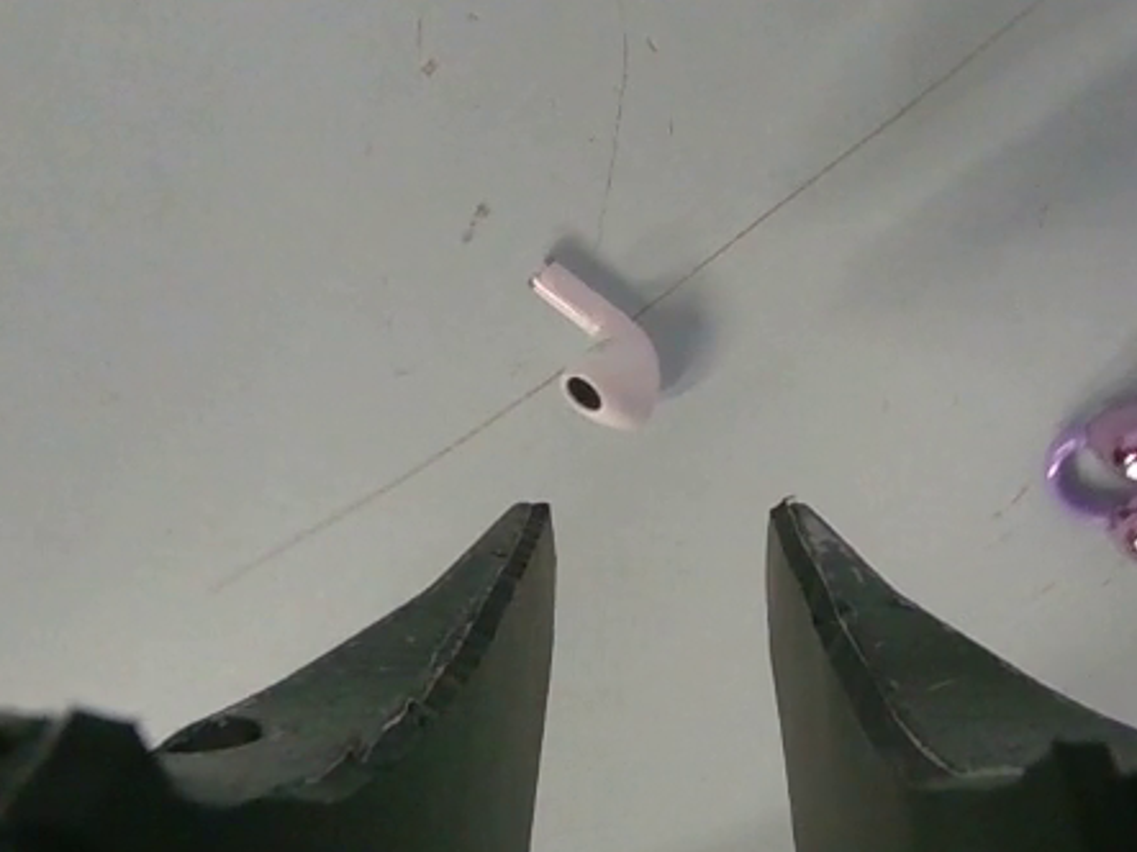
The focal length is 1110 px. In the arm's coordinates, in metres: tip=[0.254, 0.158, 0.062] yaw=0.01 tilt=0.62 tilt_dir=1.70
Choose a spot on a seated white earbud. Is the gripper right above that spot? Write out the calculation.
Seated white earbud: at (612, 381)
Spot straight below the gripper: (683, 420)
Gap right in the picture ≈ -0.013 m
Gap up in the picture ≈ 0.008 m
Picture right, in the arm's axes = (cos(yaw), sin(yaw)) = (cos(0.01), sin(0.01)) = (1.000, 0.010)
Picture up, in the arm's axes = (-sin(yaw), cos(yaw)) = (-0.010, 1.000)
Move = gap right · picture right + gap up · picture up = -0.013 · (1.000, 0.010) + 0.008 · (-0.010, 1.000) = (-0.013, 0.008) m
Goal = tip + move = (0.254, 0.158) + (-0.013, 0.008) = (0.241, 0.166) m
Length of the move = √((-0.013)² + 0.008²) = 0.015 m
Lined up (within 0.02 m)? 0.015 < 0.02, so yes
